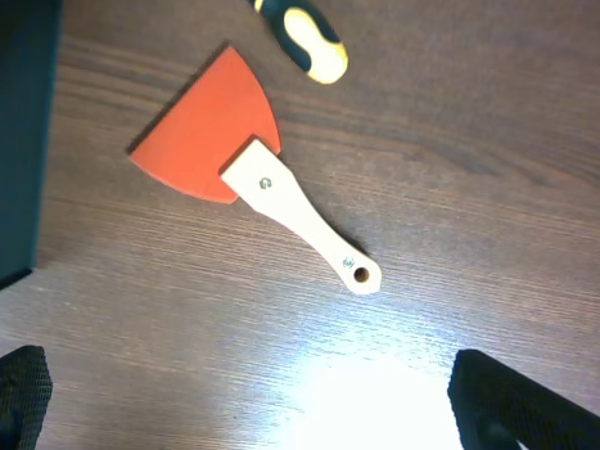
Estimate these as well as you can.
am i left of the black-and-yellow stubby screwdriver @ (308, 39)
yep
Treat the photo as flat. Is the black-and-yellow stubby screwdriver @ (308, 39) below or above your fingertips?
In the photo, the black-and-yellow stubby screwdriver @ (308, 39) is above the fingertips.
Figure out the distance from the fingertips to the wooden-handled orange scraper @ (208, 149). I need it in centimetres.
19 centimetres, roughly.
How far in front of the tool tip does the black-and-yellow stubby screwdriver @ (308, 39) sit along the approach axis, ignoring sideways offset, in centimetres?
19 centimetres more.
